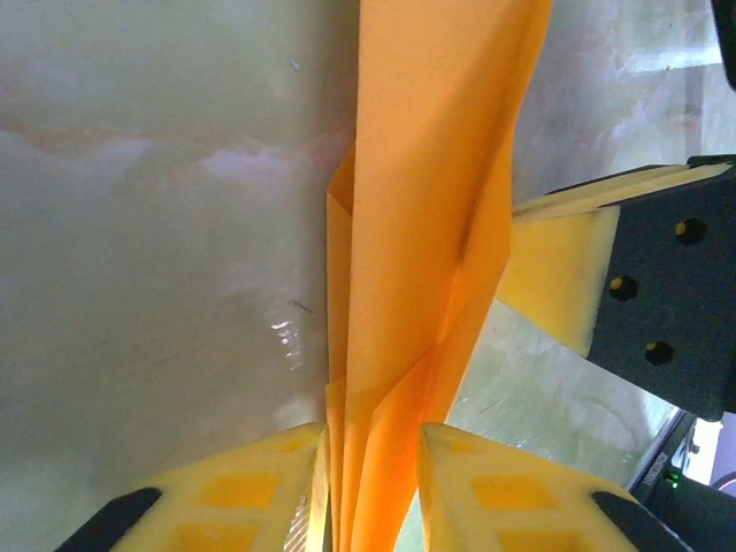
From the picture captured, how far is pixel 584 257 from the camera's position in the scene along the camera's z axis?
0.102 m

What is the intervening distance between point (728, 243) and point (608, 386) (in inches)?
7.12

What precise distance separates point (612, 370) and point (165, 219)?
0.336 feet

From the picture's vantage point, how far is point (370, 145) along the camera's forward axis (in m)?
0.098

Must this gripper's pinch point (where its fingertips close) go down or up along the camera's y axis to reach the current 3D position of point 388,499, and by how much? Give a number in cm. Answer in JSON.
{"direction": "down", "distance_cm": 2.9}

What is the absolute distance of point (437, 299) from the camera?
0.400ft

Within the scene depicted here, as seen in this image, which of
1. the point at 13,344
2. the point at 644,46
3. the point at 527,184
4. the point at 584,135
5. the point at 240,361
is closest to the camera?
the point at 13,344

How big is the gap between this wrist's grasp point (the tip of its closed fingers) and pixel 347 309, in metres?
0.024

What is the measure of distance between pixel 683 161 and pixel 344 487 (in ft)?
0.920

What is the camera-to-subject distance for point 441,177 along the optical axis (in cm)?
11.3

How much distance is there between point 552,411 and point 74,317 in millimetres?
194

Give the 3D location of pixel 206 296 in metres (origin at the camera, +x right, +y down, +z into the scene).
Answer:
(-0.029, 0.004, 0.082)

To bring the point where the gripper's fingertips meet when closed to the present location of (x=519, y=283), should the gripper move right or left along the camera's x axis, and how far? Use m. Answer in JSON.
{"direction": "right", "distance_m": 0.038}

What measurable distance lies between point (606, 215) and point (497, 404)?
0.091m

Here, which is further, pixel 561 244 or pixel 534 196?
pixel 534 196

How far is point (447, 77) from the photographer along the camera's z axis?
0.355 feet

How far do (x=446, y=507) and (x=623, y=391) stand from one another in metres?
0.259

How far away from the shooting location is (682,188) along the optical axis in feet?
0.316

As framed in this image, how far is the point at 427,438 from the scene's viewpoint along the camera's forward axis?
0.269ft

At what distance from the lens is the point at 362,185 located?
0.324ft

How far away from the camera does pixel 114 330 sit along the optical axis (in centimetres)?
7.3

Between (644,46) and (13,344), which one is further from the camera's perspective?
(644,46)

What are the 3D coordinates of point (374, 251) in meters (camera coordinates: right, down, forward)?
(0.001, -0.006, 0.104)

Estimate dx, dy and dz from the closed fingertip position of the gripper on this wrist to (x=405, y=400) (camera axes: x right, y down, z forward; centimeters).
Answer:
(0.9, 0.3, 2.3)

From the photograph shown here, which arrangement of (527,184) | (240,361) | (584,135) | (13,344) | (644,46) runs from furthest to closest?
(644,46) > (584,135) > (527,184) > (240,361) > (13,344)

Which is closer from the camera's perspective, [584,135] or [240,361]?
[240,361]

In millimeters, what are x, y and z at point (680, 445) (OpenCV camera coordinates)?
(266, 145, 381)
